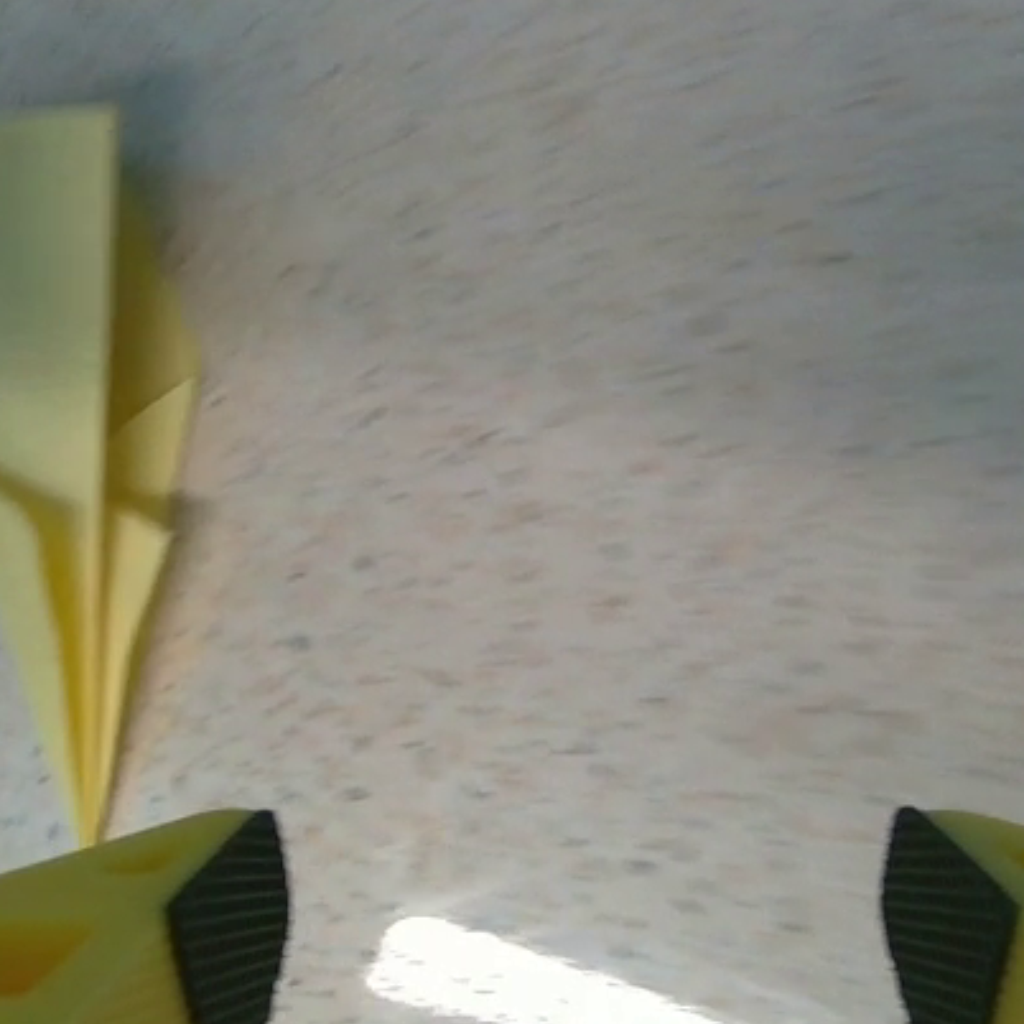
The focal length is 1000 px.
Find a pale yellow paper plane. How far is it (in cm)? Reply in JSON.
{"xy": [72, 365], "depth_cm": 26.7}
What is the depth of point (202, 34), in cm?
27.0
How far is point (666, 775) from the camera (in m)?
0.206
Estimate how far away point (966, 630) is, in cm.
18.6
